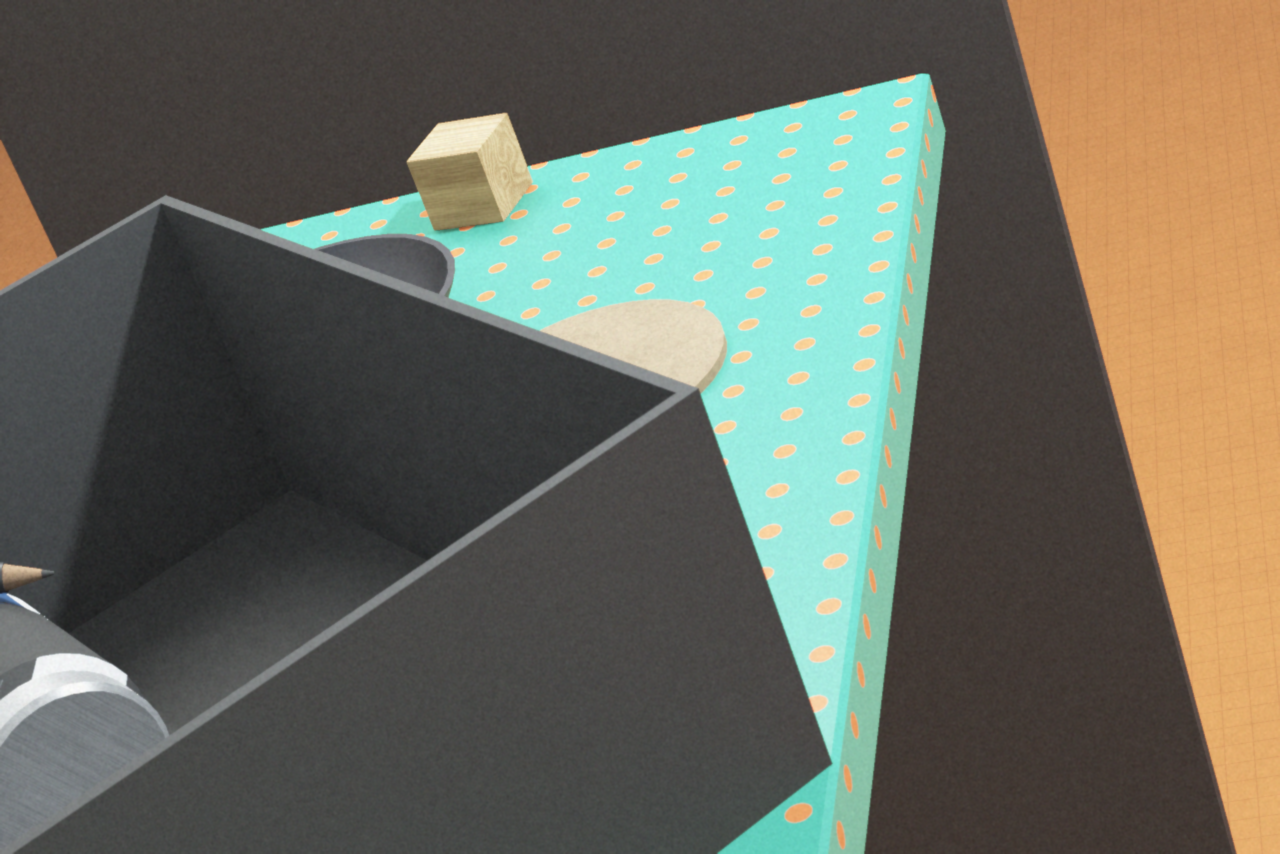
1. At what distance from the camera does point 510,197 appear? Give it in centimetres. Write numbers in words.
one hundred nine centimetres
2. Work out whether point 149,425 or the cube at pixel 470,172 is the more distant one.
the cube at pixel 470,172
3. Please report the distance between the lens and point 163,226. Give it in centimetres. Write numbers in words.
eighty-eight centimetres
